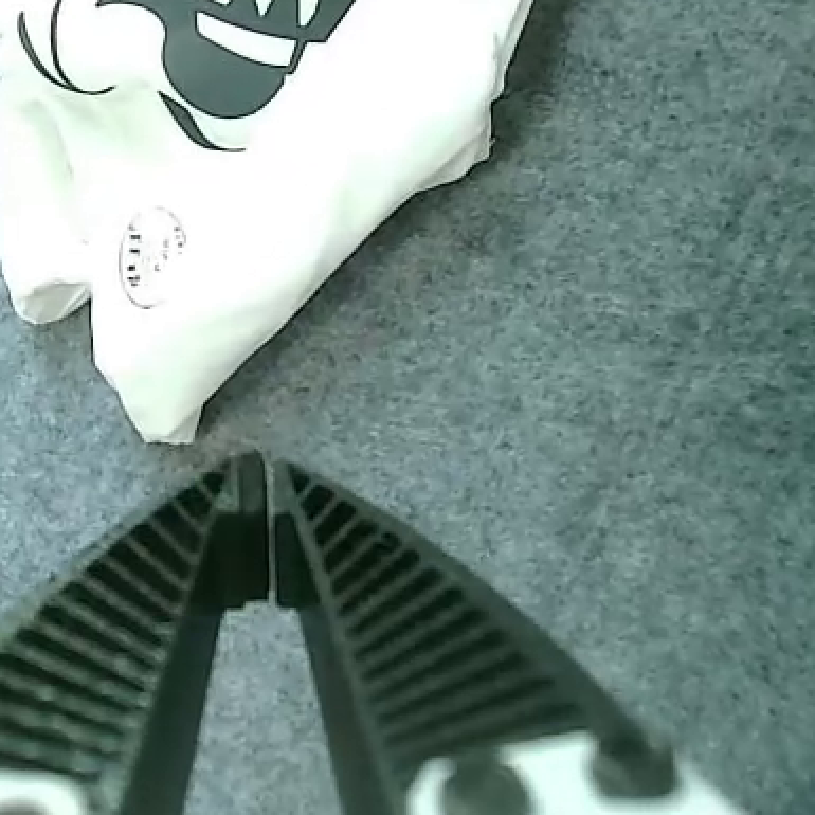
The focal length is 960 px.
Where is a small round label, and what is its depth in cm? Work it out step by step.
Position in the image: (155, 236)
Edge pixels: (132, 301), (166, 210)
Span in pixels = sqrt((166 - 132)^2 + (301 - 210)^2) = 97 px
Real span: about 2.5 cm
Distance from the camera = focal length * real span / span in pixels = 960 * 2.5 / 97 = 24.7 cm
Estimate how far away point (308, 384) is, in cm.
25.3
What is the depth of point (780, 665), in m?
0.219
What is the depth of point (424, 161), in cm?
23.0
